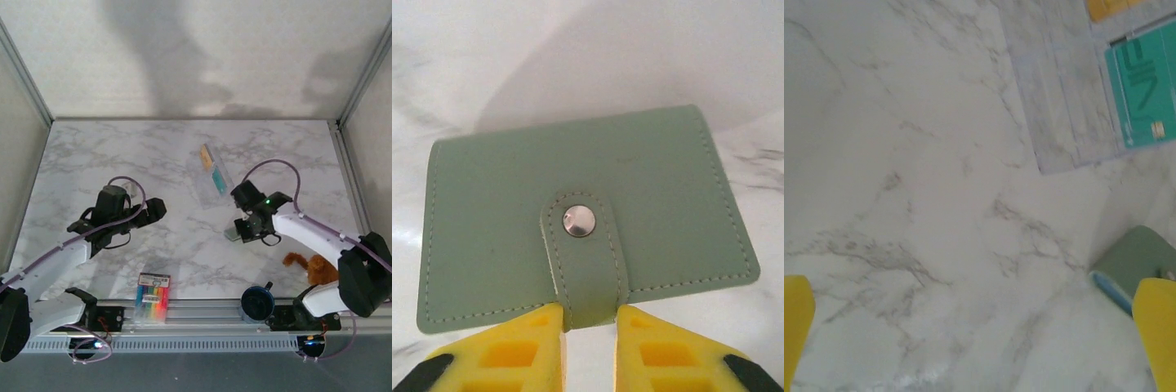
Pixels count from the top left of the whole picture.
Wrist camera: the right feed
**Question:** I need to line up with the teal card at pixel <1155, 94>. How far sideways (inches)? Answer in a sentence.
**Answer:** The left-right offset of the teal card at pixel <1155, 94> with respect to the end effector is 5.6 inches to the right.

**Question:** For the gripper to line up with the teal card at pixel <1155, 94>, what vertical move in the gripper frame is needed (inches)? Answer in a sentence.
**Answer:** Looking through the wrist camera, the vertical separation between the gripper's forward line and the teal card at pixel <1155, 94> is 0.7 inches up.

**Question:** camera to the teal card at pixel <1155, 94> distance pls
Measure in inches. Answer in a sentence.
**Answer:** The camera sees the teal card at pixel <1155, 94> at a depth of 9.8 inches.

